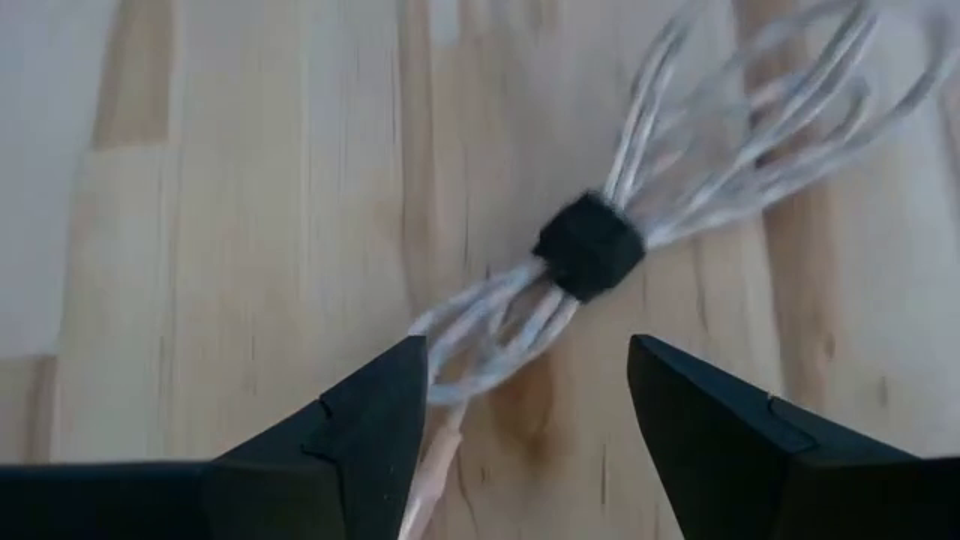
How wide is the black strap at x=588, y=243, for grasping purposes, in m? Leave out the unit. 0.023
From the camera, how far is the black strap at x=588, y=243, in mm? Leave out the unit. 118
